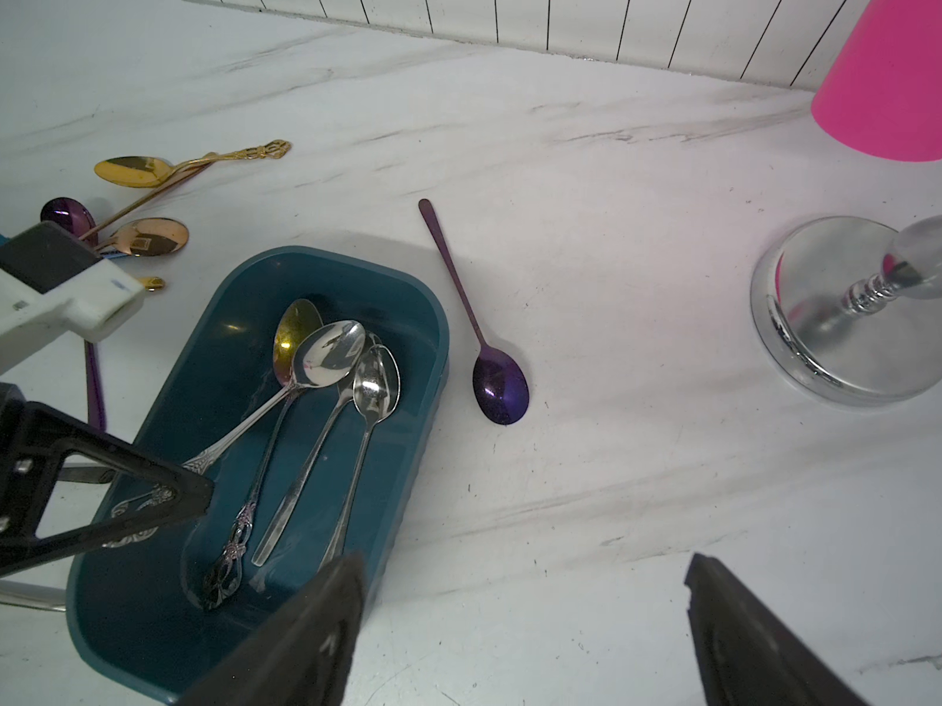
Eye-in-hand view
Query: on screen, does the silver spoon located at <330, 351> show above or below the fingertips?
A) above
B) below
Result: A
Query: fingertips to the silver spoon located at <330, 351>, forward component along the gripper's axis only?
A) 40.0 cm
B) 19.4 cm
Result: B
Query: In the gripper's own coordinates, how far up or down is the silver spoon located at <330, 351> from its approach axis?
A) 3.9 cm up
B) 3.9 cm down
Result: B
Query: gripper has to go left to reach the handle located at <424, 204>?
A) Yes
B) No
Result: A
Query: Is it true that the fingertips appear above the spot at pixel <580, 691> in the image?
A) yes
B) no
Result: A
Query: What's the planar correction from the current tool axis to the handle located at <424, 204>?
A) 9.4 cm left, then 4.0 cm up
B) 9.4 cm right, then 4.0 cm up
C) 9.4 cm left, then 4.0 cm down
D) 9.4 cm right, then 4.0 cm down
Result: A
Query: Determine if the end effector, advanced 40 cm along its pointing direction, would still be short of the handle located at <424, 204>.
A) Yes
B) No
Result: B
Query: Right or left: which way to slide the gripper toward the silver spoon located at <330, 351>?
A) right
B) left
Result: B
